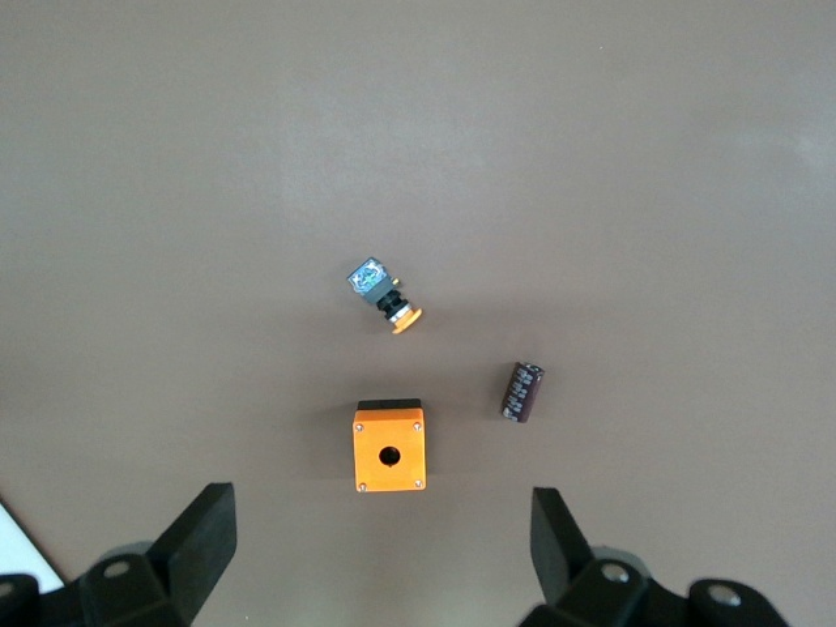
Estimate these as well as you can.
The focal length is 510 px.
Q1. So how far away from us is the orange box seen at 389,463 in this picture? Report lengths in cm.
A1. Roughly 53 centimeters.

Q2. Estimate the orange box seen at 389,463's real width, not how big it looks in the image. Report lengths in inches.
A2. Around 3 inches across.

